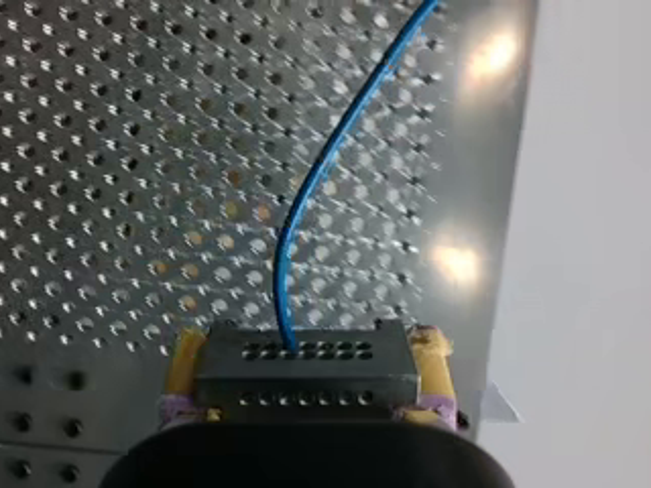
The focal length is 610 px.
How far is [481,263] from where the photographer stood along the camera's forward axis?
389 mm

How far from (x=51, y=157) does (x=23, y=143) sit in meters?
0.018

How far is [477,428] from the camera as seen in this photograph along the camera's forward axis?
1.299 ft

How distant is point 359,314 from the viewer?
0.382m

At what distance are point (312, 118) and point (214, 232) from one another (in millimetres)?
91

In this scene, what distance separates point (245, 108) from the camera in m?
0.367

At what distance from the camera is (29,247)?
361mm

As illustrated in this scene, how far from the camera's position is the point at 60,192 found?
362 mm

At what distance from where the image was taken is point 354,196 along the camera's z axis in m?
0.376

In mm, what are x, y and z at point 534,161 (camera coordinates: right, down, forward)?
(130, -51, 390)

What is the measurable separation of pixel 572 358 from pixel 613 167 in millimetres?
126

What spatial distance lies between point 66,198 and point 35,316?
0.074m

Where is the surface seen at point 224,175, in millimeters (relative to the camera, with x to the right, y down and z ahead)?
(-61, -41, 369)

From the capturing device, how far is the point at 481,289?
0.390m

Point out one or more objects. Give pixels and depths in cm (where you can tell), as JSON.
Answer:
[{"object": "perforated worktop", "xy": [21, 153], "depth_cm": 35.7}, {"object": "blue cable", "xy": [328, 163]}, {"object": "dark connector", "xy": [306, 354]}]
